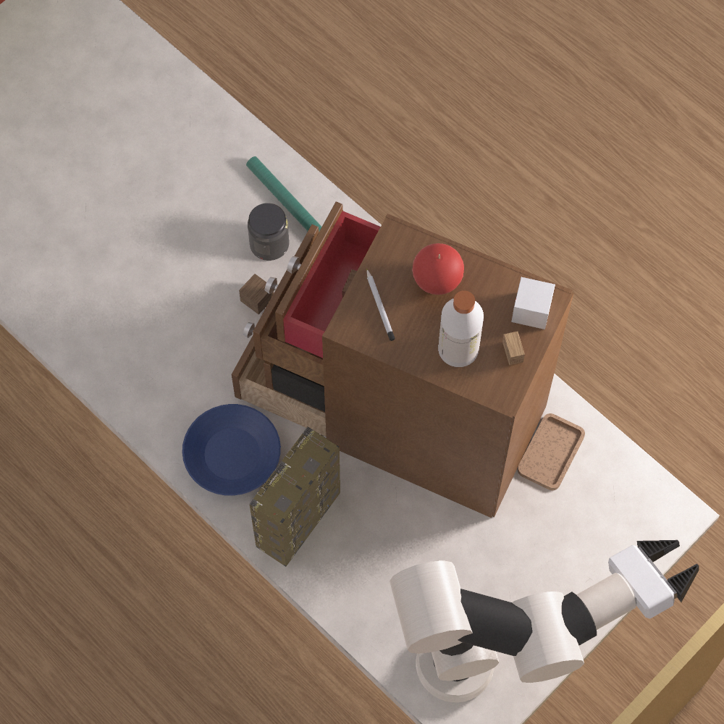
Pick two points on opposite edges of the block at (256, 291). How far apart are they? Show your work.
Physical size: about 5.3 cm
Opposite edges: (247, 305), (265, 281)
Apparent size = sqrt((265 - 247)^2 + (305 - 281)^2) = 30 px
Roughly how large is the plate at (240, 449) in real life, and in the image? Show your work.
Physical size: about 16.4 cm
Opposite edges: (182, 449), (280, 449)
Apparent size = 280 - 182 = 98 px
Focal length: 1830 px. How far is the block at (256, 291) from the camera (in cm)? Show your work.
Depth = focal length * physical size / apparent size = 1830 * 5.3 / 30 = 323.3 cm
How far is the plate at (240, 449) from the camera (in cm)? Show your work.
Depth = focal length * physical size / apparent size = 1830 * 16.4 / 98 = 306.2 cm
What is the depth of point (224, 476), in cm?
306.2
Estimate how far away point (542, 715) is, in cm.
365.9
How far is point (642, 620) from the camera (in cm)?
374.1
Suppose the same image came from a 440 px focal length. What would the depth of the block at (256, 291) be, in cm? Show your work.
Depth = focal length * physical size / apparent size = 440 * 5.3 / 30 = 77.7 cm
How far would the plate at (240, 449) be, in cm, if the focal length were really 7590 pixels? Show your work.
Depth = focal length * physical size / apparent size = 7590 * 16.4 / 98 = 1270.2 cm
